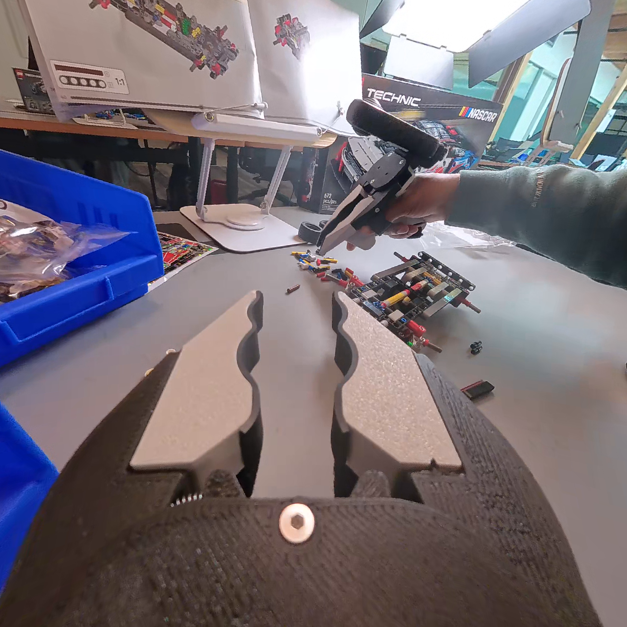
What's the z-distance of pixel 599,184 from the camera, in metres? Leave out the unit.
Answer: 0.331
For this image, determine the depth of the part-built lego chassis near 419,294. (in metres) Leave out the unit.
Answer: 0.327
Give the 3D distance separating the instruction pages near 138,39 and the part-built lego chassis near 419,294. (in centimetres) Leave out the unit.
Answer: 40.3
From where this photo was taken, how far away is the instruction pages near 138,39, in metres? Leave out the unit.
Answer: 0.311
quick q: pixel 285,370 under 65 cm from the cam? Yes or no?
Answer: yes
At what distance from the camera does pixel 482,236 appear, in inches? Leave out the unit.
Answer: 25.8
